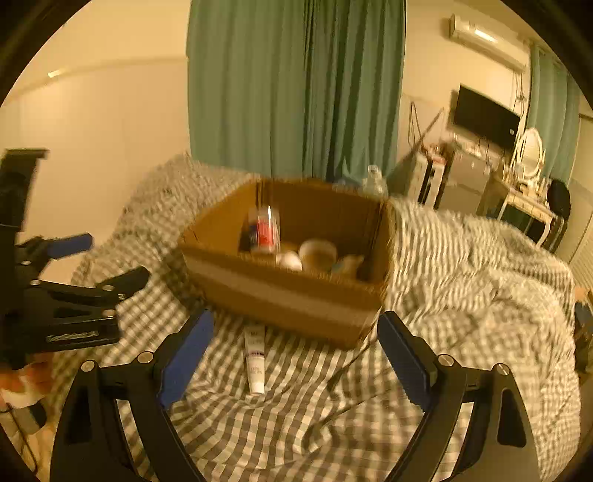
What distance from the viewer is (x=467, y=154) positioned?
1.372 m

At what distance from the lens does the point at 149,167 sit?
2.271 feet

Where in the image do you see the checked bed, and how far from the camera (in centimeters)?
(297,426), 19.0 centimeters

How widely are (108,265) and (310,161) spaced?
2.338 metres

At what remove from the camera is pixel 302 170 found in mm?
2430

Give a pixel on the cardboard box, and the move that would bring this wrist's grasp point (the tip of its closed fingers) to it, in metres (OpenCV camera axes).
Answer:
[282, 297], offset (-0.018, 0.020, 0.137)

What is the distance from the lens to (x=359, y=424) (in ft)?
0.570

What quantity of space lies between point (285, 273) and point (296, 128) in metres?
2.091

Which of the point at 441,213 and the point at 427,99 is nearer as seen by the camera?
the point at 441,213

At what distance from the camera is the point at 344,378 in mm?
271

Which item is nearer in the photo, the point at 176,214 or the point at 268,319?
the point at 268,319

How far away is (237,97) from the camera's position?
3.600ft

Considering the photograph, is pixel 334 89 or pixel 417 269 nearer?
pixel 417 269

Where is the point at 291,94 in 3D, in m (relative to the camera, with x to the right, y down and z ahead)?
(-0.049, -1.317, 1.633)

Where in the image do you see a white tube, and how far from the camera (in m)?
[255, 358], 0.292 m

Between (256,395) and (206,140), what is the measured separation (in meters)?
1.176

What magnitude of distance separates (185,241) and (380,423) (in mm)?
312

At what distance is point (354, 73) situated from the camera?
1.666 meters

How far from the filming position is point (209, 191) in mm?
640

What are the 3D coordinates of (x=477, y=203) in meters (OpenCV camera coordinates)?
(1.602, -0.403, 1.538)
